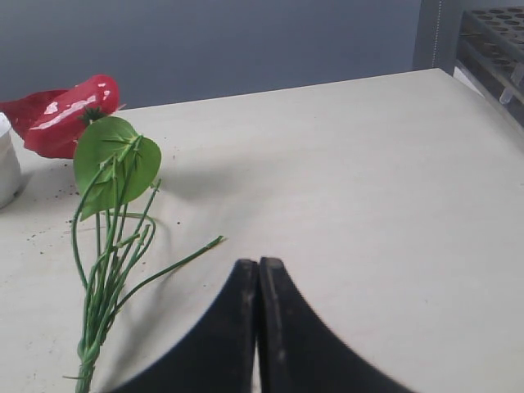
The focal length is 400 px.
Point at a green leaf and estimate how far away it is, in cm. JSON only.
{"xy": [111, 139], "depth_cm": 37.2}
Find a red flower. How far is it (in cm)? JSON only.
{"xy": [51, 119], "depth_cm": 39.9}
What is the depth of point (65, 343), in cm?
31.7
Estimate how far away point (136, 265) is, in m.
0.38
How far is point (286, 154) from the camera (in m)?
0.52
